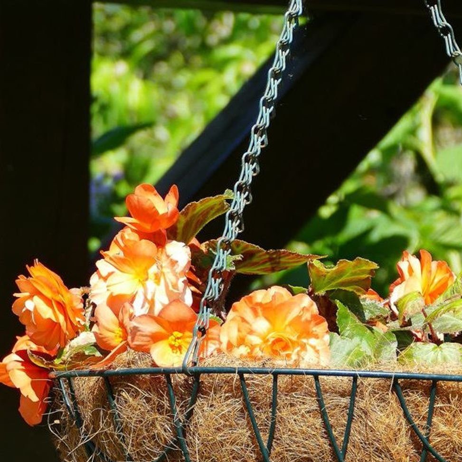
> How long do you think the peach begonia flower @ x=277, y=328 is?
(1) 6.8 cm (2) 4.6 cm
1
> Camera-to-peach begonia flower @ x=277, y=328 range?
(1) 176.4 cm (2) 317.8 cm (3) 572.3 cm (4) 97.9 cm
4
